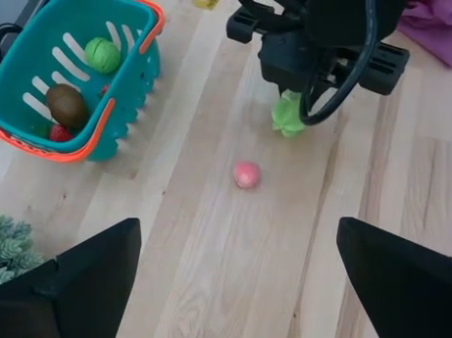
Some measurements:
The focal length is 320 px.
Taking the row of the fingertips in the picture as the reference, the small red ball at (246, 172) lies above it.
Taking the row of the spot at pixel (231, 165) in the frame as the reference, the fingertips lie below it.
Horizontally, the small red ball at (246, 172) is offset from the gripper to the right.
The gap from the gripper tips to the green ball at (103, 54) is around 0.43 m.
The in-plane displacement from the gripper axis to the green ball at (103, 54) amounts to 0.17 m left and 0.07 m up.
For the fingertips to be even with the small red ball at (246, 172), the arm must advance 0.26 m.
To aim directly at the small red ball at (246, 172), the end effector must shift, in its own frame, down.
